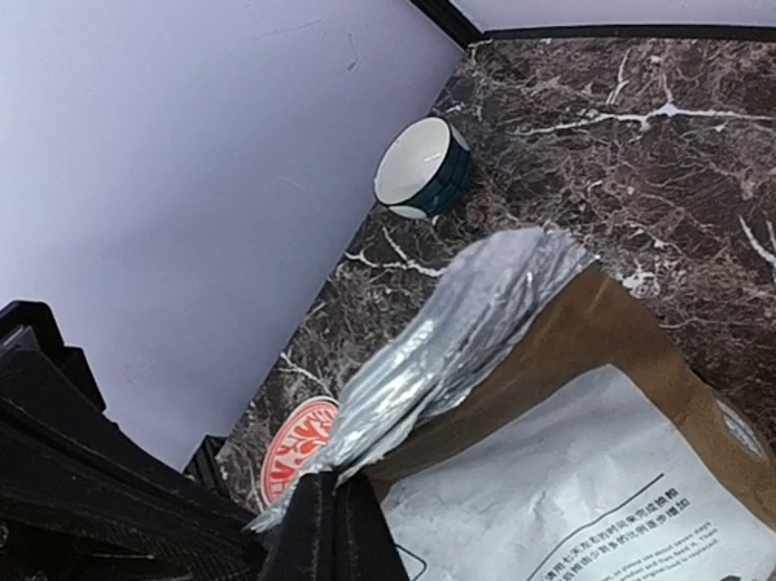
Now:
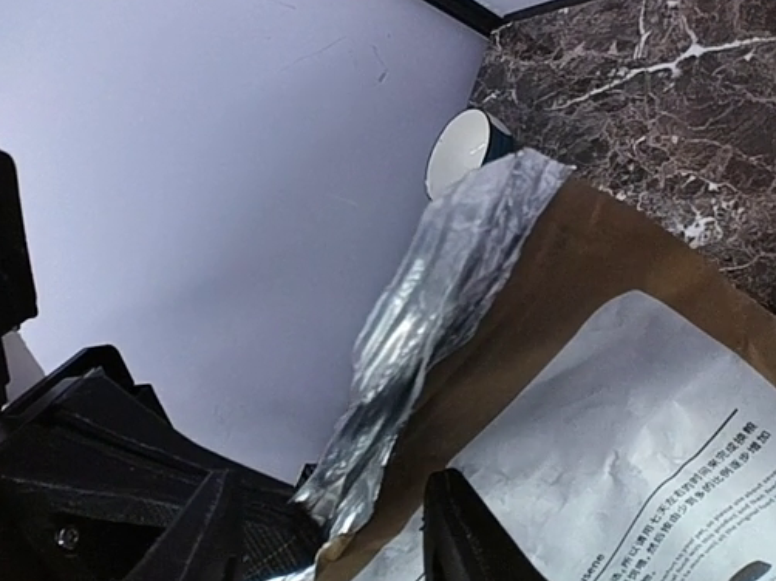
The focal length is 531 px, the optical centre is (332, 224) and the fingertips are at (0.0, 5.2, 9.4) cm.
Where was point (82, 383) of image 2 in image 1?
[14, 357]
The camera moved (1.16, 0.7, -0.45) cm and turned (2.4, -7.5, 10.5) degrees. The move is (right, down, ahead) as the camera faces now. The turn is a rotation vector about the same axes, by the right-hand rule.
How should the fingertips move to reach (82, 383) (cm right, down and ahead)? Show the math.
Match in image 1: (14, 357)
Lens distortion: too large to triangulate
Depth by eye ≈ 13.6 cm
Right of the camera ≈ -7.2 cm
Down from the camera ≈ 4.6 cm
Offset = (right, down, depth) - fingertips = (-7.2, 4.6, 13.6) - (0.0, 5.2, 9.4) = (-7.2, -0.6, 4.2) cm
Would closing now pinch that exact spot? no
